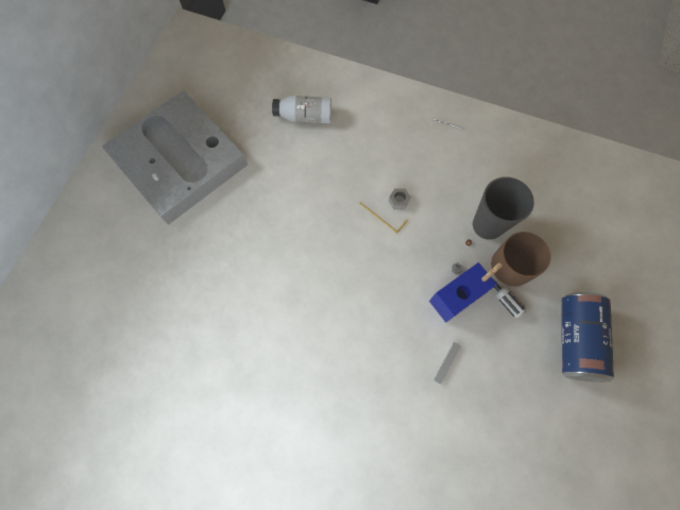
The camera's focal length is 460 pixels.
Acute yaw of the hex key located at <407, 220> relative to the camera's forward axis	48°
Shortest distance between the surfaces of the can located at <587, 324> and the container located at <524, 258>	48 mm
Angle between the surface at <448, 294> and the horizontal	0°
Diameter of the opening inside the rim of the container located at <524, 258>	69 mm
